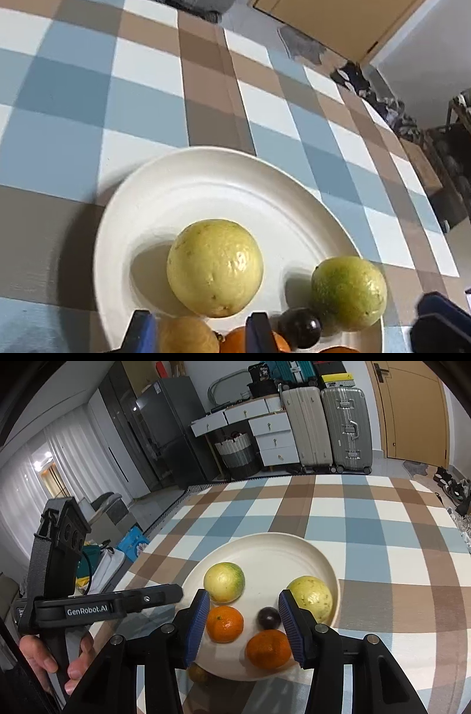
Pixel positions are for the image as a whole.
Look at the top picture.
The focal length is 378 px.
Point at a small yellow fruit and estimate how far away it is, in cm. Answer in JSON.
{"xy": [187, 344], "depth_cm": 16.4}
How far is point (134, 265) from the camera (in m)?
0.20
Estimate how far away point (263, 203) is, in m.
0.27
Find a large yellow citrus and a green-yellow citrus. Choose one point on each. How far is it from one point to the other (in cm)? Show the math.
Large yellow citrus: at (215, 266), depth ~ 17.3 cm
Green-yellow citrus: at (349, 293), depth ~ 21.3 cm
Offset across the image ~ 8.6 cm
Depth offset = 21.3 - 17.3 = 4.0 cm
Distance = sqrt(offset across the image**2 + depth offset**2) = sqrt(8.6**2 + 4.0**2) = 9.5 cm
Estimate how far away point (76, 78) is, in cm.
26.4
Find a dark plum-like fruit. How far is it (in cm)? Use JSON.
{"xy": [302, 327], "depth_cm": 20.8}
